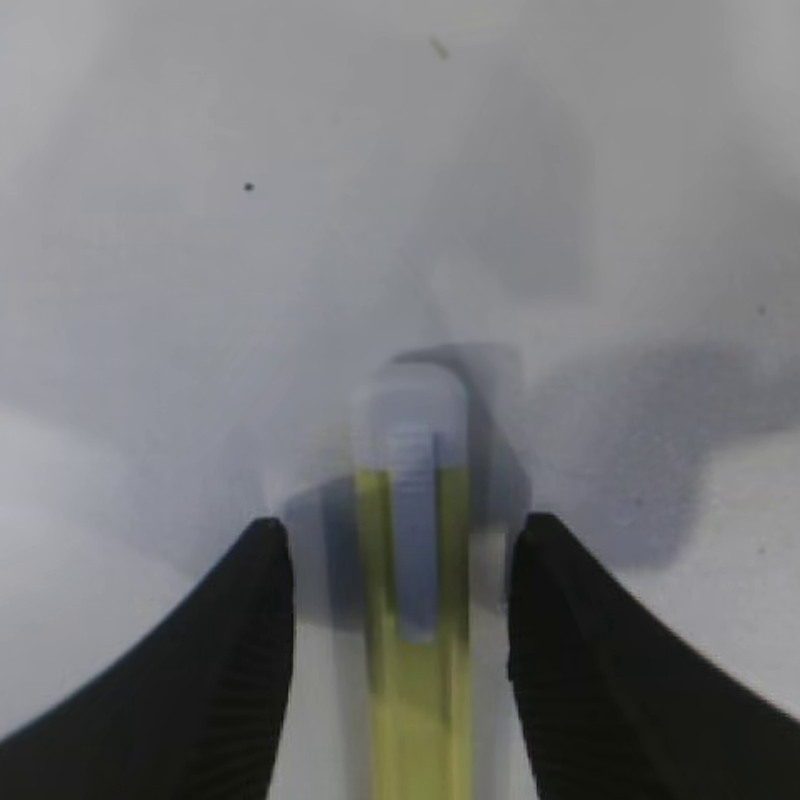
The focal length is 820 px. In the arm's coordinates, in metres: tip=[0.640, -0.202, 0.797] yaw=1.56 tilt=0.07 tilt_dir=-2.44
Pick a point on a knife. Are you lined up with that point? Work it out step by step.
Knife: at (415, 569)
Where the gripper would land: (397, 540)
Gap right in the picture ~ 0.002 m
Gap up in the picture ~ 0.002 m
Picture right, in the arm's axes = (cos(yaw), sin(yaw)) = (cos(1.56), sin(1.56)) = (0.011, 1.000)
Picture up, in the arm's axes = (-sin(yaw), cos(yaw)) = (-1.000, 0.011)
Move = gap right * picture right + gap up * picture up = 0.002 * (0.011, 1.000) + 0.002 * (-1.000, 0.011) = (-0.002, 0.002) m
Target = tip + move = (0.640, -0.202) + (-0.002, 0.002) = (0.638, -0.200) m
Length of the move = sqrt((-0.002)**2 + 0.002**2) = 0.003 m
Lined up (within 0.02 m)? 0.003 < 0.02, so yes
